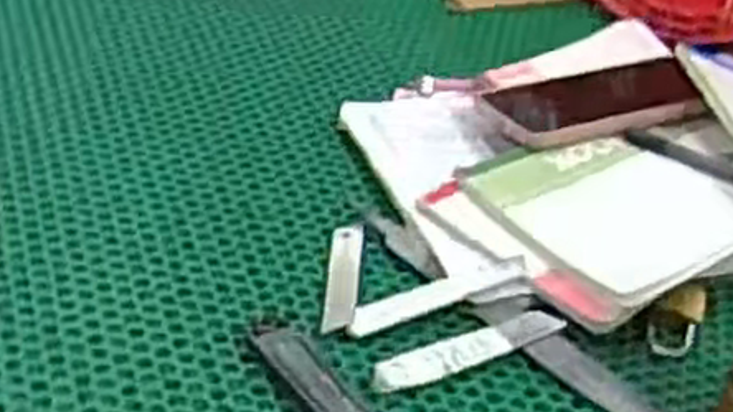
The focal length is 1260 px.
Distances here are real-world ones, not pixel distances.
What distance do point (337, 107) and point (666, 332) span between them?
0.911 feet

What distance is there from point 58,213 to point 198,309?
116 millimetres

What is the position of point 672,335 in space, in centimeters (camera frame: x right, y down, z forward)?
(16.4, 7.0, 68.1)

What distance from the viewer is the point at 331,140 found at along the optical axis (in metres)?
0.811

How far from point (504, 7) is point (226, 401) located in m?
0.488

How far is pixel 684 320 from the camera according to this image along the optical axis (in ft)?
2.250

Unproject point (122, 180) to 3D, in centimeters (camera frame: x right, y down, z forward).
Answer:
(-14.6, -1.5, 75.7)

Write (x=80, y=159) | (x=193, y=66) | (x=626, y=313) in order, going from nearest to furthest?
(x=626, y=313) < (x=80, y=159) < (x=193, y=66)

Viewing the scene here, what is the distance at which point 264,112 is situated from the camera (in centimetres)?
83.8

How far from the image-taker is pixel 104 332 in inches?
25.18

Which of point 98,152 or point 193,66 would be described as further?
point 193,66

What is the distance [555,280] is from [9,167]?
12.85 inches

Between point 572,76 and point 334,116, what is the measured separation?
0.159 metres

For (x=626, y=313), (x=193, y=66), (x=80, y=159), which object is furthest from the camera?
(x=193, y=66)

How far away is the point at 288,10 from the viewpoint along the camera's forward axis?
961 mm

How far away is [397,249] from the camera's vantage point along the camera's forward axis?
71.1 cm

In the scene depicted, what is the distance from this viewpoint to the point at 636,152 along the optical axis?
0.754 m

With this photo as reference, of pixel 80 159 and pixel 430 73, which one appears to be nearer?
pixel 80 159

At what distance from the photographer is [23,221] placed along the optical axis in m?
0.705

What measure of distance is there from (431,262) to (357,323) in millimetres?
66

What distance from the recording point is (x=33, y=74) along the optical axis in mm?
847

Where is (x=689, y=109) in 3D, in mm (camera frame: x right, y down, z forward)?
(203, -61, 799)
